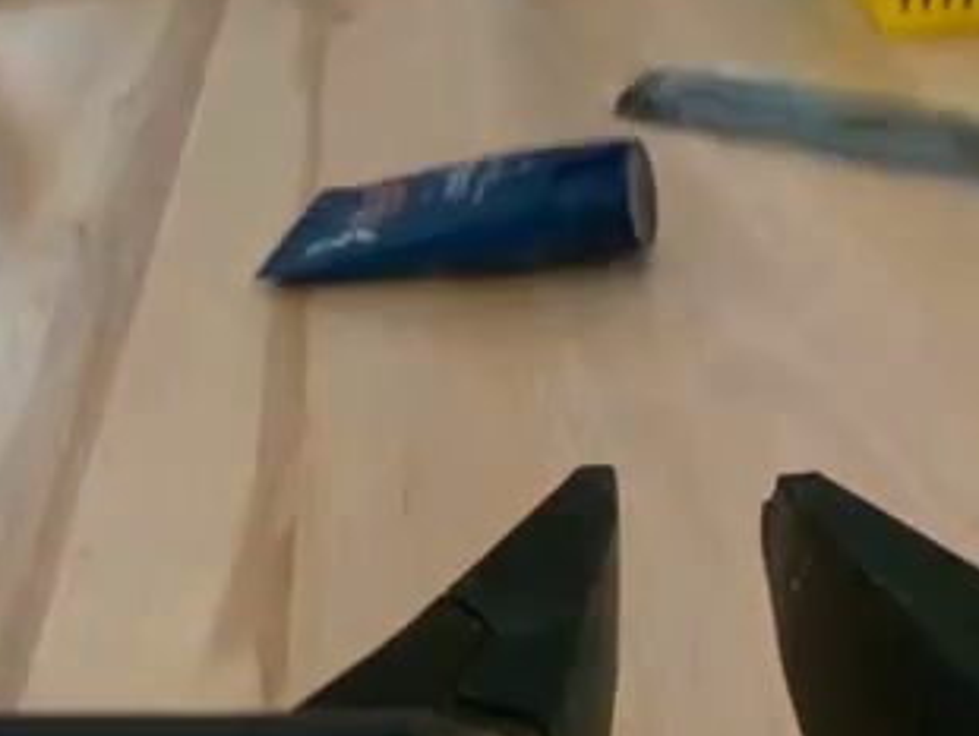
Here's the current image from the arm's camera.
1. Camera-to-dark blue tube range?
Estimated at 25.3 cm.
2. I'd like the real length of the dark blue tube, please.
10.0 cm, roughly.
